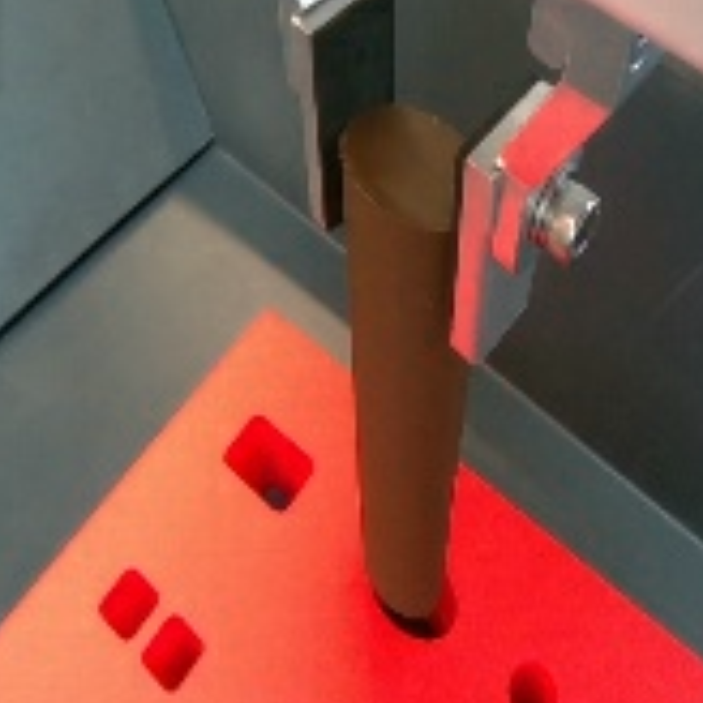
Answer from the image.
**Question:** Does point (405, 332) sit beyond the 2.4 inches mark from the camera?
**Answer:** yes

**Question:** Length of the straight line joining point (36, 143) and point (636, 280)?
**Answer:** about 13.2 inches

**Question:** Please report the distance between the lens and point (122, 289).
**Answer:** about 15.7 inches

